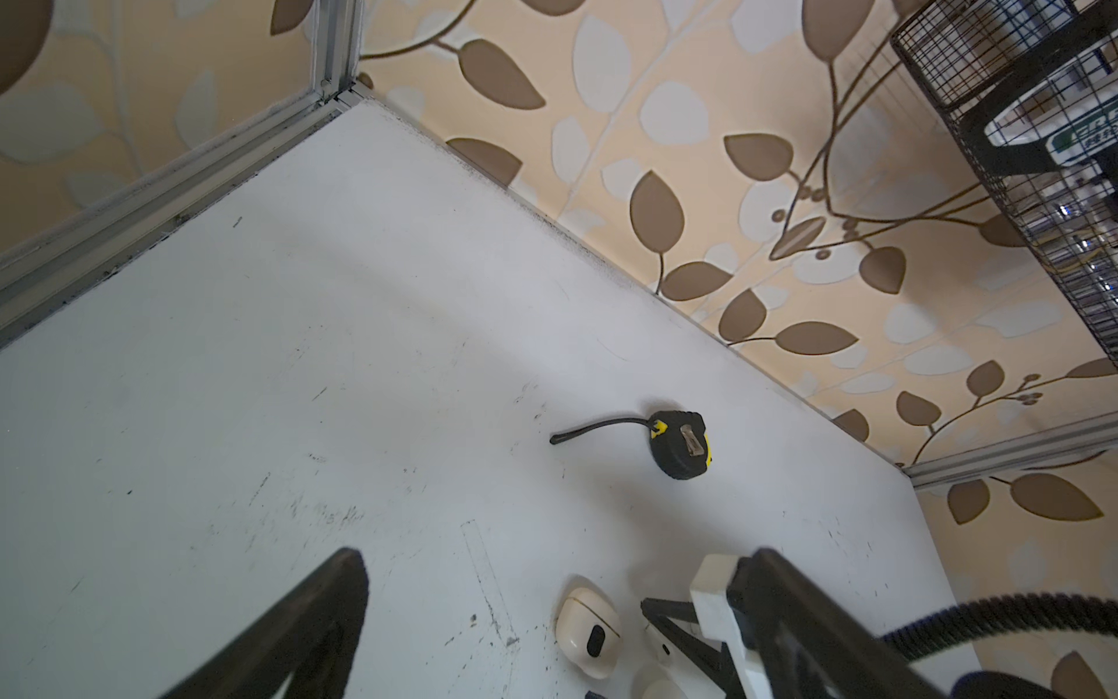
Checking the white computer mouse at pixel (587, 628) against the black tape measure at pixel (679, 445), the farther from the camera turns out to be the black tape measure.
